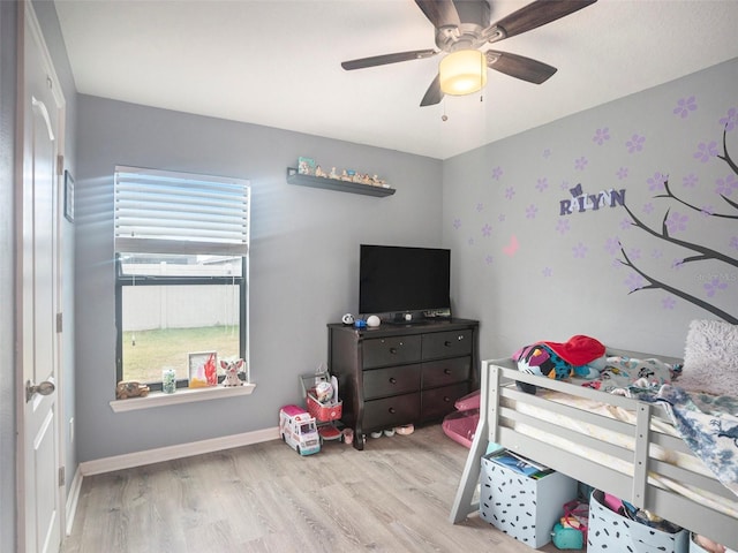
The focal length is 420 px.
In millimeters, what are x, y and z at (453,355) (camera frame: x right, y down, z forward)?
(742, 691, 3664)

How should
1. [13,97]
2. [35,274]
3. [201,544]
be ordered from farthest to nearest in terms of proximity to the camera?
[201,544] > [35,274] > [13,97]

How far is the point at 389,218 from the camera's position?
12.8 feet

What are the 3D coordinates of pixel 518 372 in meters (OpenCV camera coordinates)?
(0.76, 0.49, 2.14)

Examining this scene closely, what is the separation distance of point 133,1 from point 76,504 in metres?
2.62

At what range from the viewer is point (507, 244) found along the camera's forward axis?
11.6ft

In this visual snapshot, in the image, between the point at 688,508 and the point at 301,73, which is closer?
the point at 688,508

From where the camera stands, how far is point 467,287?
3.94m

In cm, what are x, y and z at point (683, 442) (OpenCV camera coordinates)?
(114, 61, 153)

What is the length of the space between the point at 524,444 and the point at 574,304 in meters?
1.35

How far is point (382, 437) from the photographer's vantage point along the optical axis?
3.36m

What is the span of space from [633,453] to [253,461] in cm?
233

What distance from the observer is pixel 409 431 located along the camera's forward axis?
3412 mm

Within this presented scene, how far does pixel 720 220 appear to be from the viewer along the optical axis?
91.6 inches

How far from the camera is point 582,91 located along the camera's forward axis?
8.73ft

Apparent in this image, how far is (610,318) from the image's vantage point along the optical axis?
282 centimetres

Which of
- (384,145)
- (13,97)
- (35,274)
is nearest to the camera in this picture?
(13,97)

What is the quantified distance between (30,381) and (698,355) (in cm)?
296

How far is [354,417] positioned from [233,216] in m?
1.80

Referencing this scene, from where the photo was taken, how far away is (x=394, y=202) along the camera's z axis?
3.93 m

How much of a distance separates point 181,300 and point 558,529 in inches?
108

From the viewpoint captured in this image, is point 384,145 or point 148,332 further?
point 384,145

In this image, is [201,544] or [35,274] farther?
[201,544]
